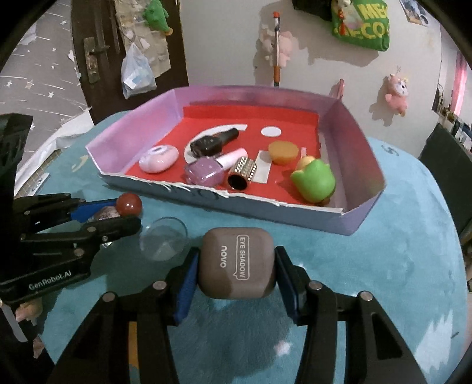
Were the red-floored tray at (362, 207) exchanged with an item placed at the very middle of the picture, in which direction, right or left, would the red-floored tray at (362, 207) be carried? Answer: left
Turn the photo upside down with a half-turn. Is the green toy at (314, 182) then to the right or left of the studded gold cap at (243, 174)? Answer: left
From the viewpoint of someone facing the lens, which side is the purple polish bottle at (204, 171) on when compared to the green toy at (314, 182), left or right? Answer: right
